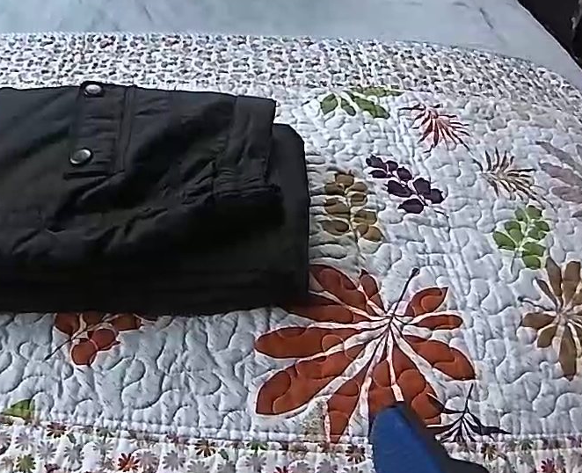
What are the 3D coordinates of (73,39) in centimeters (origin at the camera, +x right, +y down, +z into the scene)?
(-32.9, -31.8, 76.4)

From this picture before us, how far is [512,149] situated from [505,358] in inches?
12.38

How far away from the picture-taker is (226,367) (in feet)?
1.231

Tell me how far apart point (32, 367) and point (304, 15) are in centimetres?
73.8

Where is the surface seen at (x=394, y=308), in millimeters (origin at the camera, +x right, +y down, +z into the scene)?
(85, 57, 433)

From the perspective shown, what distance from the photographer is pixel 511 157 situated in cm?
61.0

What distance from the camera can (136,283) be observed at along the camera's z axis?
379mm

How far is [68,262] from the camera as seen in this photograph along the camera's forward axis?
1.154 feet

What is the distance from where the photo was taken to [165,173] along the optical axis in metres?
0.417

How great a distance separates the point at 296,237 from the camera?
1.337 ft

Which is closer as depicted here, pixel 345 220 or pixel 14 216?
pixel 14 216

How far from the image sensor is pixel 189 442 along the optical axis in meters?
0.332

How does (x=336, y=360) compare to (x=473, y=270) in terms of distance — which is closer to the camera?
(x=336, y=360)

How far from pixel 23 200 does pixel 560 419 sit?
44.9cm

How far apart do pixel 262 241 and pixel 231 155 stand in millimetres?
82

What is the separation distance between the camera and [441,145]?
2.003 ft

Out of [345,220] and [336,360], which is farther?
[345,220]

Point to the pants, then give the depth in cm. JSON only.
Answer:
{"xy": [106, 201], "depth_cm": 38.8}
